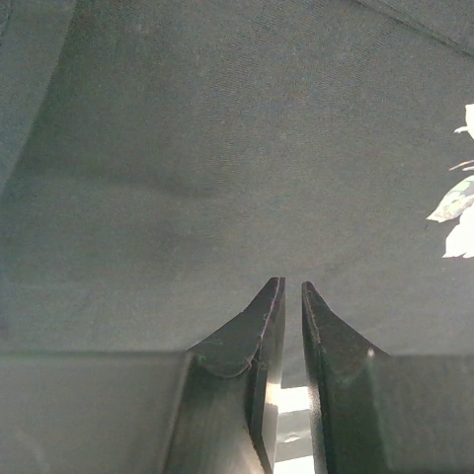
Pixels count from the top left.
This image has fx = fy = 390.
The distance from the fingertips to the black cloth at (221, 145) is 64 mm.
